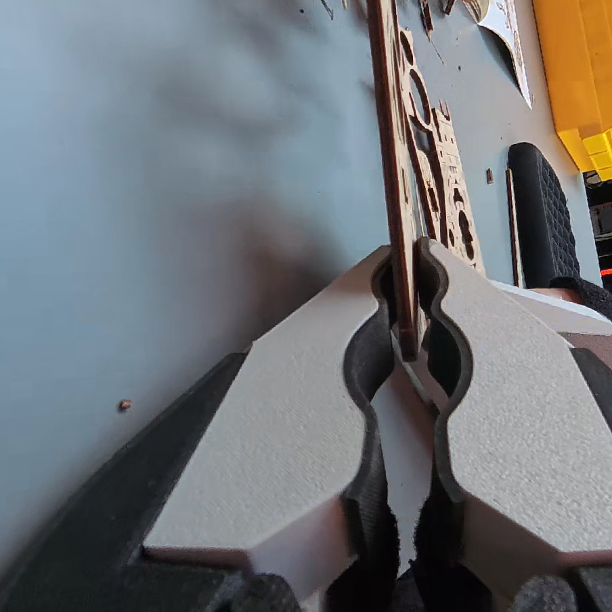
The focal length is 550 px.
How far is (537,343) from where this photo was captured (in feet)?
0.294

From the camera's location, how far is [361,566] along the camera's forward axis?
12.9 centimetres

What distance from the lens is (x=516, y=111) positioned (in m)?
0.401

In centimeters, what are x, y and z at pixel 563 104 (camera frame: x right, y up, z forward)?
(29.6, 22.8, 56.3)

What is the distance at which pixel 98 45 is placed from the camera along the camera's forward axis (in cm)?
10.3

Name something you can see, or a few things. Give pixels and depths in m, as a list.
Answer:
- wooden parts sheet [386, 38]: 0.114 m

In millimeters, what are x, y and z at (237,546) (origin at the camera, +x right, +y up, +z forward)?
(-7, -28, 68)

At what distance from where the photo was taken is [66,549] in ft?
0.240

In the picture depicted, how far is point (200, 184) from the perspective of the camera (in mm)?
117

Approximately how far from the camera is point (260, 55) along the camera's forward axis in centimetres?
14.1

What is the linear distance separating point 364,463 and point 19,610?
0.041 metres

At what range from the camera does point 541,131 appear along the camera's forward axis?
0.490 metres
